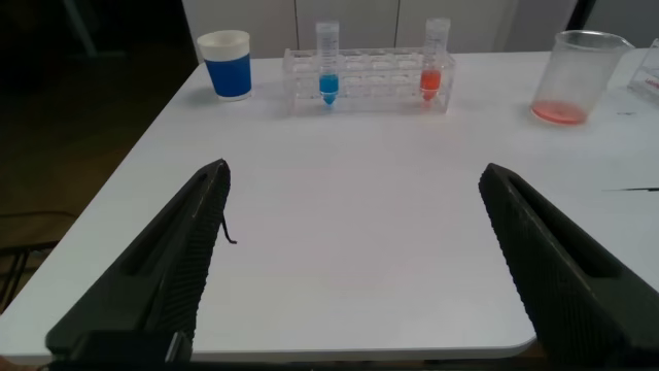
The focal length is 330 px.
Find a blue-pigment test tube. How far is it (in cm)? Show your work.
Position in the image: (325, 27)
Opposite edges: (327, 22), (327, 104)
Apparent size = 104 - 22 = 82 px
Actual size ≈ 11.0 cm
Depth = focal length × actual size / apparent size = 330 × 11.0 / 82 = 44.3 cm
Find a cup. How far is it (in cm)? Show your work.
Position in the image: (222, 44)
Opposite edges: (222, 31), (225, 100)
Apparent size = √((225 - 222)² + (100 - 31)²) = 69 px
Actual size ≈ 10.7 cm
Depth = focal length × actual size / apparent size = 330 × 10.7 / 69 = 51.2 cm
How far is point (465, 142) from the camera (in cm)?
43.2
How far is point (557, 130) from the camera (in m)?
0.450
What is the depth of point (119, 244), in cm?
31.9
